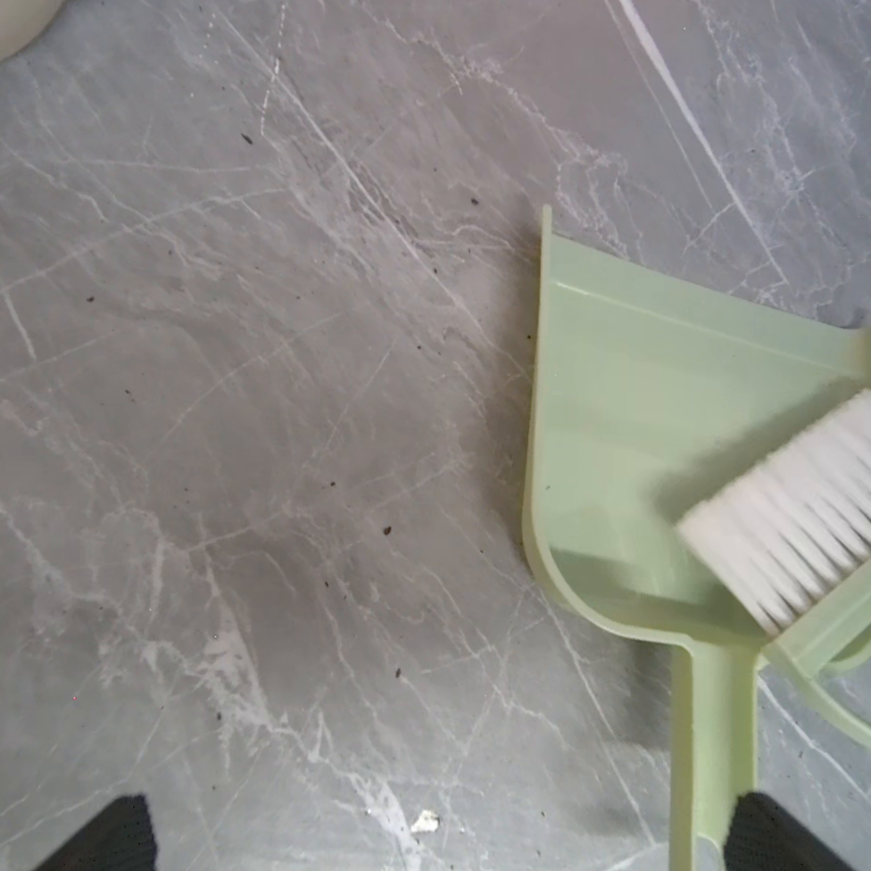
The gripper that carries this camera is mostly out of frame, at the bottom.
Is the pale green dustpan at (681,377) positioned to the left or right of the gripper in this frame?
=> Right, I think.
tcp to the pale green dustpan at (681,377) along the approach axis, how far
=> Roughly 13.2 cm.
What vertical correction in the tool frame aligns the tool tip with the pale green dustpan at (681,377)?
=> 2.9 cm up in the wrist view.
